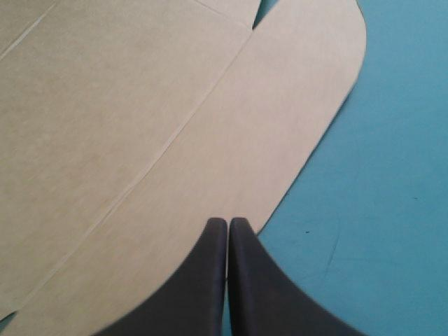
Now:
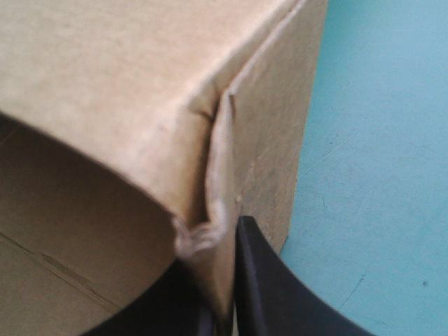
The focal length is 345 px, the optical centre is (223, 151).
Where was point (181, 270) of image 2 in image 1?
on the gripper
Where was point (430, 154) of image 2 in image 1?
out of view
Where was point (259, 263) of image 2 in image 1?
on the gripper
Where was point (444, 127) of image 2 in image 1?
out of view
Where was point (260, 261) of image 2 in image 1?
on the gripper
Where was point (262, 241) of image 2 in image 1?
on the gripper
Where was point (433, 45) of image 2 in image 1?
out of view
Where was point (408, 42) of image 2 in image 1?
out of view
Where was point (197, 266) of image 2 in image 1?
on the gripper
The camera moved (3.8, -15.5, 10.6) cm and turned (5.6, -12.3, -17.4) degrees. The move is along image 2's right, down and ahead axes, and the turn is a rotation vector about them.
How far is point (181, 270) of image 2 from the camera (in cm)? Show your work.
In image 1: it moves with the camera, so can't triangulate
Estimated depth ≈ 8.2 cm
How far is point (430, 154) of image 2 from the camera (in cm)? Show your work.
In image 1: out of view, so can't triangulate
Estimated depth ≈ 25.9 cm
